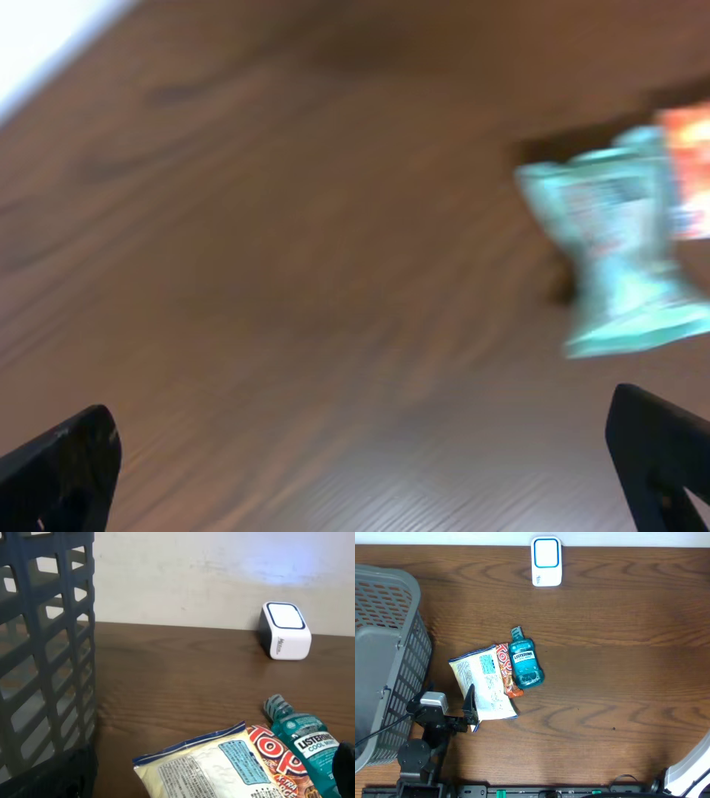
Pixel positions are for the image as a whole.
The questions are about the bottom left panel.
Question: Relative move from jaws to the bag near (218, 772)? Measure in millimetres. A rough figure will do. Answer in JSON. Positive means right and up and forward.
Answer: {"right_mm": 5, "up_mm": -110, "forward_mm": 90}

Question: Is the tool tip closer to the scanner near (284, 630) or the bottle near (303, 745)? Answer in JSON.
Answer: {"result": "bottle"}

